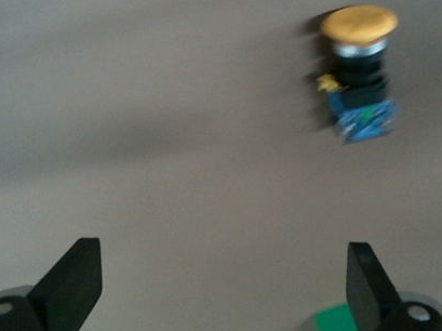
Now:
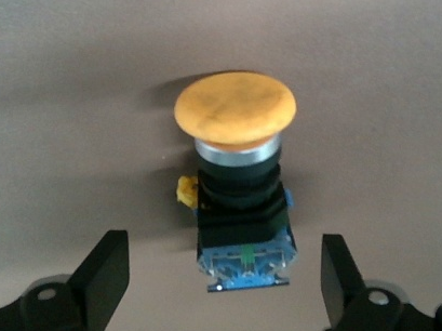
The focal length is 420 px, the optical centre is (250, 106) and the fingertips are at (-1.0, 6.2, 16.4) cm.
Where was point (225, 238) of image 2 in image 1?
[352, 104]
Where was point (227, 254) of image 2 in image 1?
[353, 115]
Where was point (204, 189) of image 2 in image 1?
[338, 75]
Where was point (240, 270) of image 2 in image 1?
[362, 125]
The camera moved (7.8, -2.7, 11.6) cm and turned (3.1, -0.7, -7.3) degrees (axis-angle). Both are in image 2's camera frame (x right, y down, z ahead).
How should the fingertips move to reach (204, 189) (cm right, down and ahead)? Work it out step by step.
Same point in image 1: (338, 75)
Lens distortion: small
Without the rotation = (338, 75) rotated by (-3.1, 0.7, 7.3) degrees = (345, 109)
Disparity in x = 345 - 204 = 141 px
Pixels from centre = 345 - 250 = 95 px
Depth = (focal length × move right - pixels from centre × move ahead) / disparity = (420 × 7.8 - 95 × 11.6) / 141 = (3276 - 1102) / 141 = 2174 / 141 = 15.4 cm
Right of the camera = (x - centre x) × depth / focal length = (204 - 250) × 15.4 / 420 = -1.7 cm
Down from the camera = (y - centre y) × depth / focal length = (189 - 106) × 15.4 / 420 = 3.0 cm
From the fingertips = (right, down, depth) - fingertips = (-1.7, 3.0, 15.4) - (-1.0, 6.2, 16.4) = (-0.7, -3.2, -1.0) cm
Between the fingers? no
